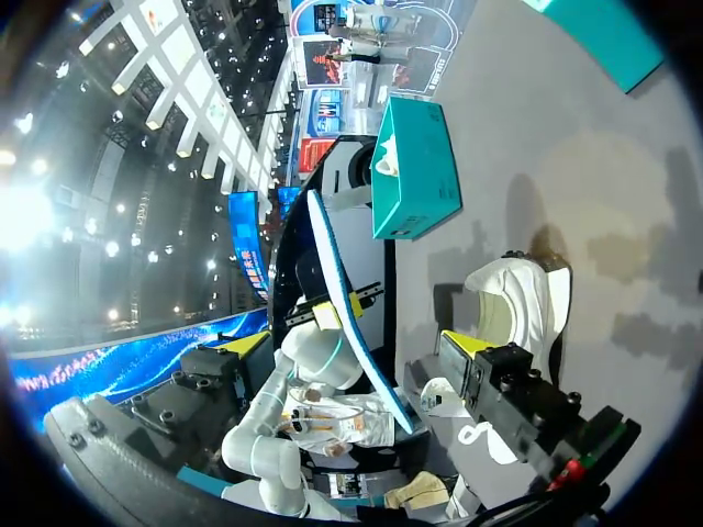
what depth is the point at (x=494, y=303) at 0.24 meters.
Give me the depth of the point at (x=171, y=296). 4.58 meters.
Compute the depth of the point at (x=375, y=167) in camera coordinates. 0.84 meters.
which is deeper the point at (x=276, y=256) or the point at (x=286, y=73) The point at (x=286, y=73).
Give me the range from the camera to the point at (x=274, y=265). 2.72 meters.
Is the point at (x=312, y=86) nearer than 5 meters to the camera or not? No.
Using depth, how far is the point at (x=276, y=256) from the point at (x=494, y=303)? 2.74 meters.
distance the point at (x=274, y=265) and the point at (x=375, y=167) 2.22 meters.
